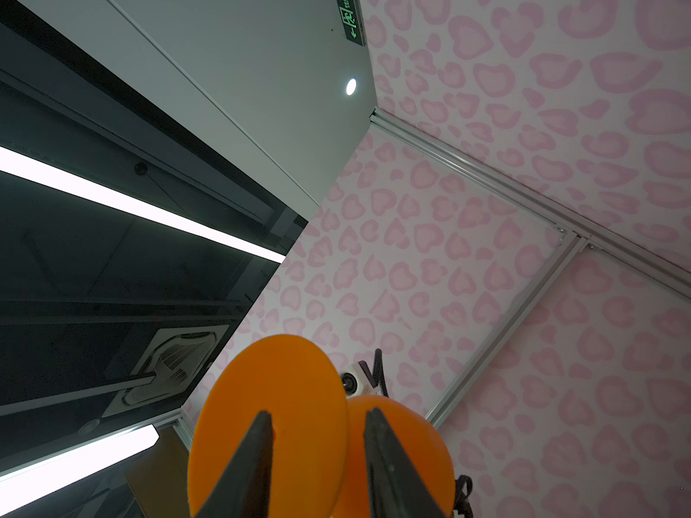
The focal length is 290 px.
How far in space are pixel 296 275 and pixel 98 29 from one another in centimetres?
121.1

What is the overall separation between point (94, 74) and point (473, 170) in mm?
1933

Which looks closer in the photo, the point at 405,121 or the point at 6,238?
the point at 405,121

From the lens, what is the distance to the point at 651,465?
60.2cm

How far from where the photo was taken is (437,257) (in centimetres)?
75.5

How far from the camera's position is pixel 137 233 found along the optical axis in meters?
2.404

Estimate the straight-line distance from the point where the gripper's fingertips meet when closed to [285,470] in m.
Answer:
0.020

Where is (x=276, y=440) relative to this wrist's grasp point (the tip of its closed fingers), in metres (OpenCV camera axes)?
(-0.014, 0.010, 0.008)

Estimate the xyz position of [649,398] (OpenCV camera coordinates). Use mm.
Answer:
(576, 250, 619)

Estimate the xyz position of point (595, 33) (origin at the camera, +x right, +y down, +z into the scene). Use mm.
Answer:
(287, -247, 373)

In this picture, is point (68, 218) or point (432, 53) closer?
point (432, 53)

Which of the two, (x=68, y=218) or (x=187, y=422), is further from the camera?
(x=68, y=218)

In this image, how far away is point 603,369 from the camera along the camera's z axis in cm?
64.3

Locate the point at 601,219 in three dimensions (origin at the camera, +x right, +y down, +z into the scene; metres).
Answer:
(0.502, -0.072, 0.633)

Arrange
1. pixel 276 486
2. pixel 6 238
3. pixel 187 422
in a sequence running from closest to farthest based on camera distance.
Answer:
pixel 276 486 → pixel 187 422 → pixel 6 238

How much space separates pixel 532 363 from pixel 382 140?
2.056 feet

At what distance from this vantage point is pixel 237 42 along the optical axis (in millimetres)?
1485

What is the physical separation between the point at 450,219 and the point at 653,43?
43.3 centimetres

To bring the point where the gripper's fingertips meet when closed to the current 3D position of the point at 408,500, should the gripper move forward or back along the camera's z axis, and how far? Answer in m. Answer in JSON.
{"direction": "back", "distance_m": 0.032}

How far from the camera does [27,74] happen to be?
4.007 feet

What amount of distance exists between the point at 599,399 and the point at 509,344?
174 mm

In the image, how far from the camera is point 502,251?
2.356 ft

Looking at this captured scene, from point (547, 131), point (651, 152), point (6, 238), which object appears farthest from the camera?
point (6, 238)

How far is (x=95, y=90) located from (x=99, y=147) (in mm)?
480

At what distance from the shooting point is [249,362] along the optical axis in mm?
116

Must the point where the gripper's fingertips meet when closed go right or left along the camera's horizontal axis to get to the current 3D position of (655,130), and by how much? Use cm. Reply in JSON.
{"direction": "right", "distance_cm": 41.0}

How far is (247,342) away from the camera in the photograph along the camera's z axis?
861mm
